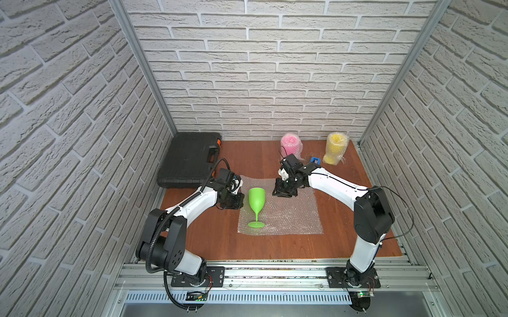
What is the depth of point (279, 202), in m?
0.96
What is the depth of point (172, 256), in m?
0.43
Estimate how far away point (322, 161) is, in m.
1.14
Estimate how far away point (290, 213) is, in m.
0.92
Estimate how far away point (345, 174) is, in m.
1.08
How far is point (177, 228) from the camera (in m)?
0.44
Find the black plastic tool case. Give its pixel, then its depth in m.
(189, 161), 1.030 m
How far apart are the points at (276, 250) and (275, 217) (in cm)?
14.8
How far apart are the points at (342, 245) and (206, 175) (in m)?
0.71
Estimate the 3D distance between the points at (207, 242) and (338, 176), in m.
0.62
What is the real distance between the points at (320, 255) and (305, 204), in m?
0.23
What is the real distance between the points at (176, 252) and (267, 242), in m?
0.48
